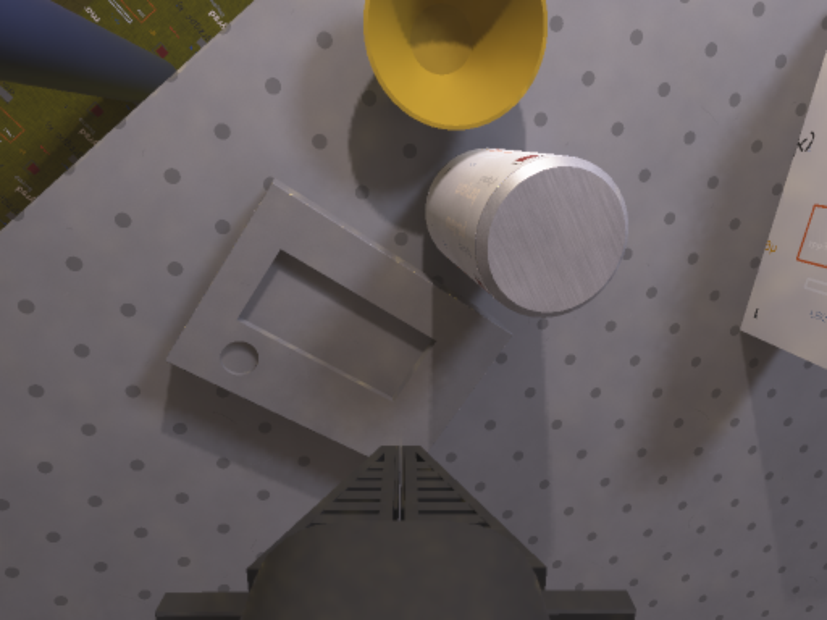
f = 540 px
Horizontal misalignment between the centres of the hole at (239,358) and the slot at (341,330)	6.0 cm
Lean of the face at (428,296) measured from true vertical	89°
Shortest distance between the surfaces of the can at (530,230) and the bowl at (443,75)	1.4 cm
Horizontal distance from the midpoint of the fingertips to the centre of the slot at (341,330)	1.7 cm
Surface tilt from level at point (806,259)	90°
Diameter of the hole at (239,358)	2.1 cm
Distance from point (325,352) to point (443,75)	17.7 cm
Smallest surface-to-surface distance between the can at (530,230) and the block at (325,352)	1.7 cm
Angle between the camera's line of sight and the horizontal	68°
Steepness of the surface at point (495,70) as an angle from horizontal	50°
